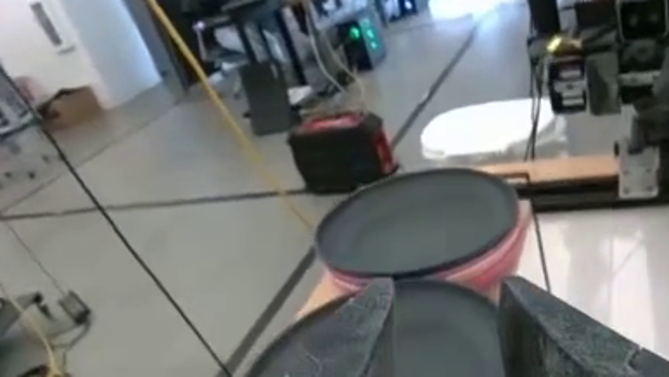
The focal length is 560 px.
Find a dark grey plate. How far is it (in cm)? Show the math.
Position in the image: (427, 218)
Edges: (315, 239), (517, 210)
Size in pixels = sqrt((517 - 315)^2 + (239 - 210)^2) = 204 px
True size: about 19.0 cm
Depth = focal length * true size / size in pixels = 560 * 19.0 / 204 = 52.2 cm
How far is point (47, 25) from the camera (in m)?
5.42
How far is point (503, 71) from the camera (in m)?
3.55
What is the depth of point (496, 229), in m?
0.51
